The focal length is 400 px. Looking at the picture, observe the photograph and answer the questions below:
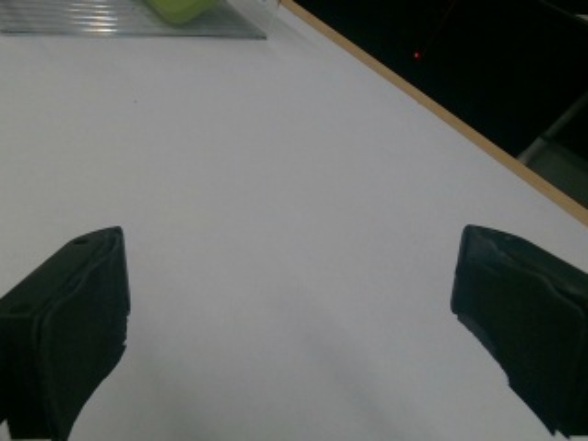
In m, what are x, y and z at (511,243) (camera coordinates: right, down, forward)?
(0.045, 0.005, 0.087)

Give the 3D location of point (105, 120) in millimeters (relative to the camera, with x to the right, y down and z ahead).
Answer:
(-111, -59, 225)

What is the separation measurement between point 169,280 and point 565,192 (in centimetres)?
168.0

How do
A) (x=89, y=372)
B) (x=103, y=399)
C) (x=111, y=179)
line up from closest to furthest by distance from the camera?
(x=89, y=372) → (x=103, y=399) → (x=111, y=179)

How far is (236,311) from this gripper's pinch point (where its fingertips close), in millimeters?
72

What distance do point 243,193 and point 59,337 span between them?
17.0 cm

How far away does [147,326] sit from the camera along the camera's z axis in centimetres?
15.2

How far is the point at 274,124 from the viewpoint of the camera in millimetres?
295

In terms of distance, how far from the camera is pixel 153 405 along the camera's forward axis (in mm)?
133

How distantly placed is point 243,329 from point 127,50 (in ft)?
0.777

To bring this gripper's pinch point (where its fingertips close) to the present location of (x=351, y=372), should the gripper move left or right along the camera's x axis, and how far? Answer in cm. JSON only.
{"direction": "right", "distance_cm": 2.6}

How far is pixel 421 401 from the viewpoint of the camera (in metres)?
0.178

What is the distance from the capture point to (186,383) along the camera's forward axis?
143mm

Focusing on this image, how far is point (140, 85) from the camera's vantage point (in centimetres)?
26.4

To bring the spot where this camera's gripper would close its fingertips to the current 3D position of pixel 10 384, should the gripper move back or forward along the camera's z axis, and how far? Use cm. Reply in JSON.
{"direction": "back", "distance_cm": 5.6}

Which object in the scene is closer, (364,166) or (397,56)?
(364,166)

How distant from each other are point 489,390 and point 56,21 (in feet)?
1.178

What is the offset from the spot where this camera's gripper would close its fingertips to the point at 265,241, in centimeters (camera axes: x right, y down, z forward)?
(-1.3, 0.5, 9.6)

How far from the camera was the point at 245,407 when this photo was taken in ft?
0.478

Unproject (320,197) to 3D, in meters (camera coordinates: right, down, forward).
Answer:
(0.016, -0.014, 0.254)

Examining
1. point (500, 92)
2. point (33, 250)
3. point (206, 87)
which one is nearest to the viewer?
point (33, 250)

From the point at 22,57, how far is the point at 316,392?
261mm

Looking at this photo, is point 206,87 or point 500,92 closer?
point 206,87

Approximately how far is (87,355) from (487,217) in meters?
0.308

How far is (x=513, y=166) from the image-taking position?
467 millimetres

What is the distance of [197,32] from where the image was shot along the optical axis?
353mm
